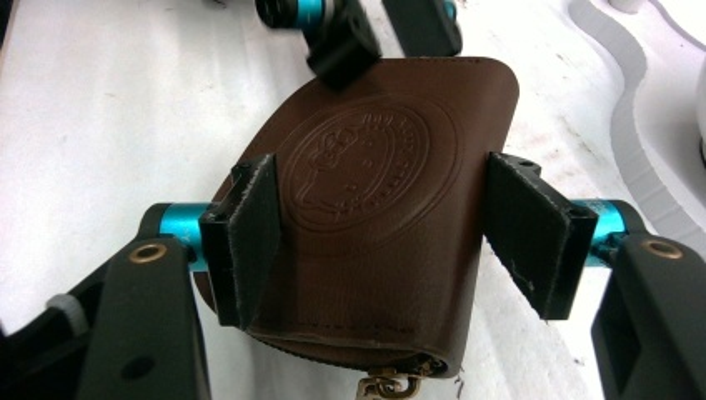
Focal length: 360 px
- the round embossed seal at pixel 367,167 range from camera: 9.9 cm
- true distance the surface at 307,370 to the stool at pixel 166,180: Can't see any stool
